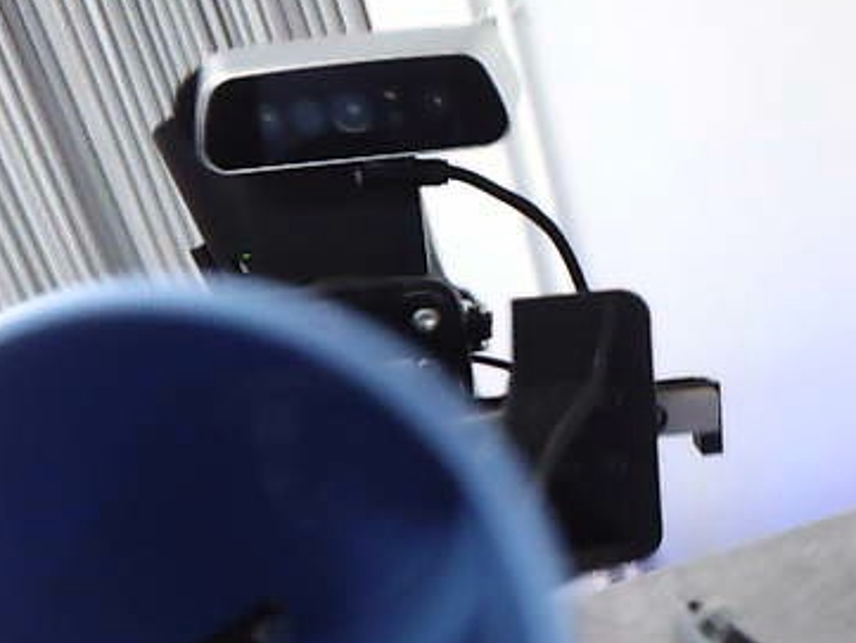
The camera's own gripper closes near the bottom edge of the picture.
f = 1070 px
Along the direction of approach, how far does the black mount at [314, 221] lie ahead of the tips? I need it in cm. Only counting the approach direction, the black mount at [314, 221] is forward of the fingertip plane by 14.4cm.
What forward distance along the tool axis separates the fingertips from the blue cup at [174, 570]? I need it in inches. The approach-axis offset between the TCP and the blue cup at [174, 570] is 1.0in.
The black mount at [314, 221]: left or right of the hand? Relative to my fingers, the black mount at [314, 221] is on my left.
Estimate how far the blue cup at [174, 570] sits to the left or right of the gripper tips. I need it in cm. Seen from the wrist camera, the blue cup at [174, 570] is offset from the fingertips by 4.8cm to the left.
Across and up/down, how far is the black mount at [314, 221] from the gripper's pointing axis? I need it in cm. To center the black mount at [314, 221] on the tool axis, the gripper moves 4.4cm to the left and 2.4cm up.
